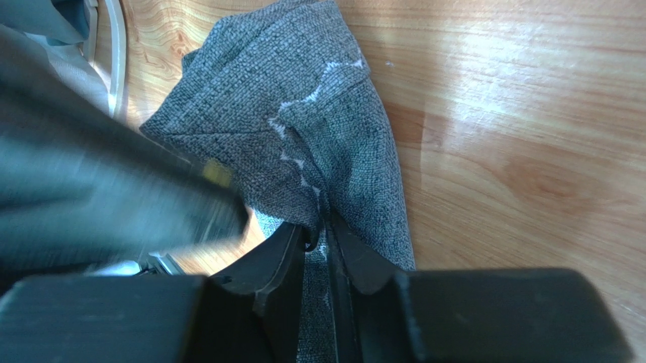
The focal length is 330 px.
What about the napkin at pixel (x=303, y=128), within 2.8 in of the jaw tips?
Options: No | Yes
Yes
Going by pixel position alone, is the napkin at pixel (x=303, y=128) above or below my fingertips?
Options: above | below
above
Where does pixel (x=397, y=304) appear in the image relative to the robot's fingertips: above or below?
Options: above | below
below
